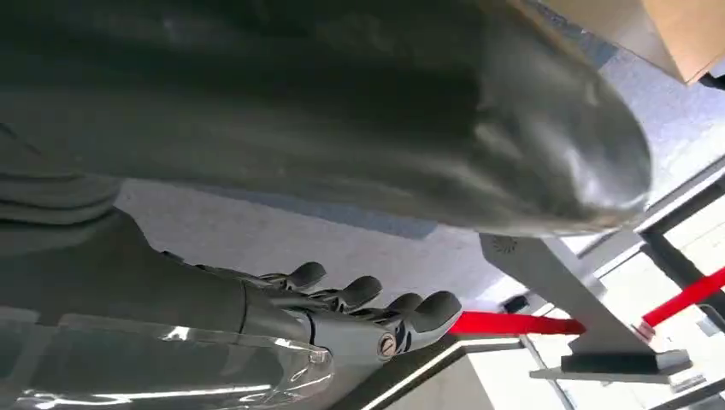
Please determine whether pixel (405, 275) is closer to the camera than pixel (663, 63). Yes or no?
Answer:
No
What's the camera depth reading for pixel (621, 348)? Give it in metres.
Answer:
0.93 m
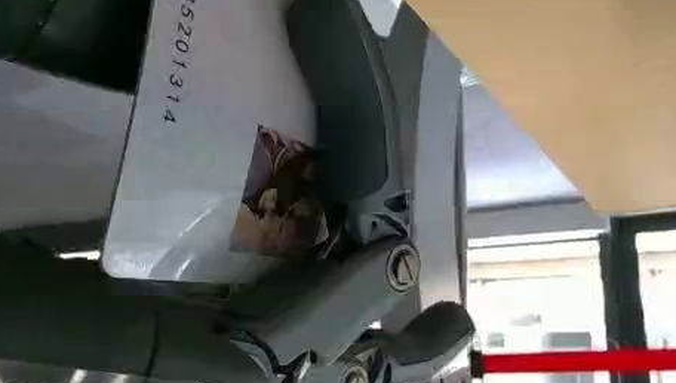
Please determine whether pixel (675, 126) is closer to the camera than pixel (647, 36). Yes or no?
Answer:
No
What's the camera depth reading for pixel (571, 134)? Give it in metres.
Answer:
0.39 m
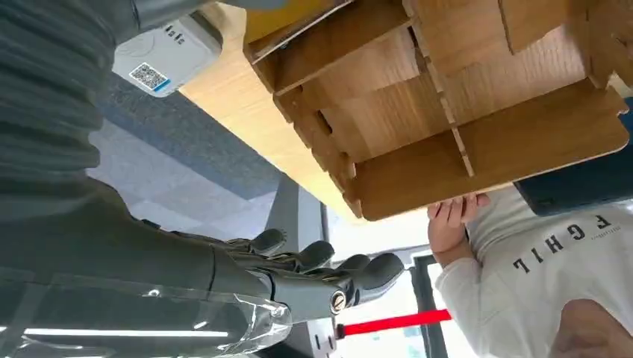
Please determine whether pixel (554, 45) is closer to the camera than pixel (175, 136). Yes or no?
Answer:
Yes
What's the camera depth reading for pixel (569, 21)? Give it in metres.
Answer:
0.21 m
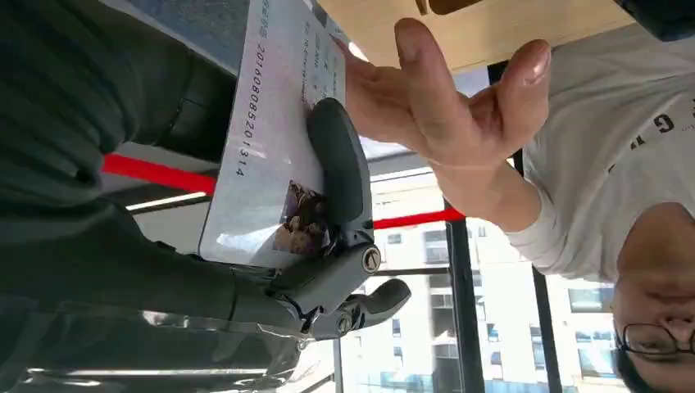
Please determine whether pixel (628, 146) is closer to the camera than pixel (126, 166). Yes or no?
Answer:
Yes
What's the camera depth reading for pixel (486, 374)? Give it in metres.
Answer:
2.89 m
